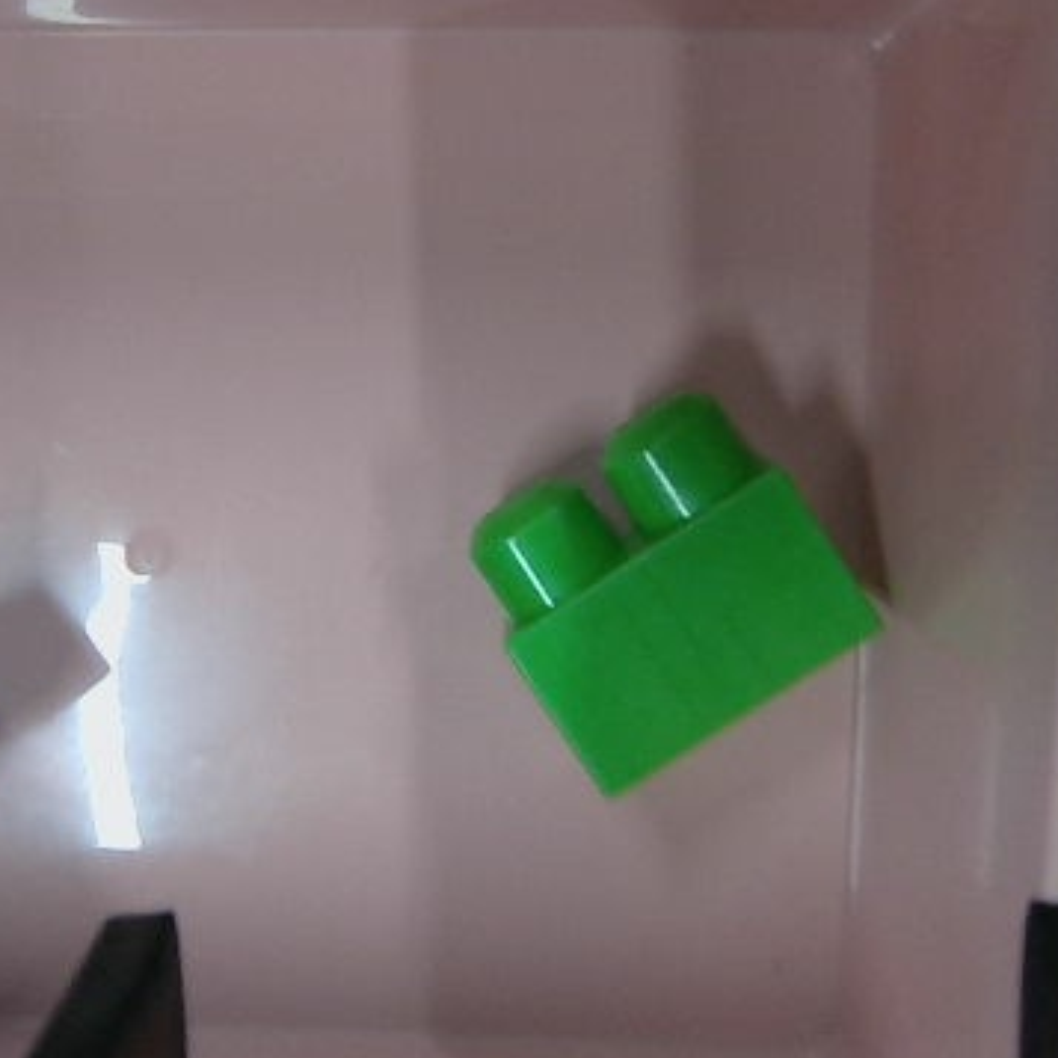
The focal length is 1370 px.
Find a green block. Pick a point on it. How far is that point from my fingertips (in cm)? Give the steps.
Where the fingertips would meet: pixel (597, 947), depth ≈ 16.0 cm
Green block: pixel (668, 632), depth ≈ 26.3 cm
Forward = object depth − fingertip depth = 26.3 − 16.0 = 10.3 cm
Right of the fingertips ≈ 2.1 cm
Down from the fingertips ≈ -2.2 cm
Distance = √(forward² + right² + down²) = √(10.3² + 2.1² + (-2.2)²) = 10.7 cm
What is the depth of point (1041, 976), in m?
0.14
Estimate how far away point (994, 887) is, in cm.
21.8
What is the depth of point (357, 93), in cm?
28.6
